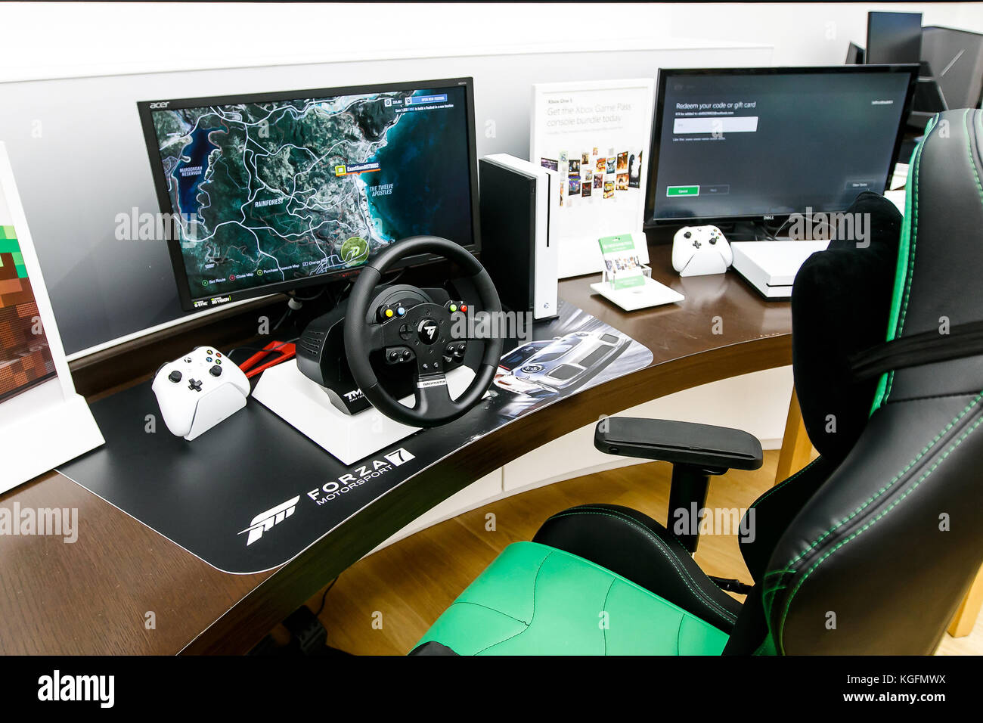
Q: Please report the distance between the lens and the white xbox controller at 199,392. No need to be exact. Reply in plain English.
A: 140 cm.
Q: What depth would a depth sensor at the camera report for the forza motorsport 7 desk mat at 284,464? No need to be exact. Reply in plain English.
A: Looks like 135 cm.
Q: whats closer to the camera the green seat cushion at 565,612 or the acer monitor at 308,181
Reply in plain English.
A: That would be the green seat cushion.
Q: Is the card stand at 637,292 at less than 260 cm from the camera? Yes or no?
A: yes
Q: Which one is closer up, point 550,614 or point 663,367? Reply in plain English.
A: Closer: point 550,614
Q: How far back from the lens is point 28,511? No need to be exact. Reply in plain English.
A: Depth: 127 cm.
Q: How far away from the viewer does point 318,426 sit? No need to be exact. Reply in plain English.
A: Point 318,426 sits about 141 cm away.
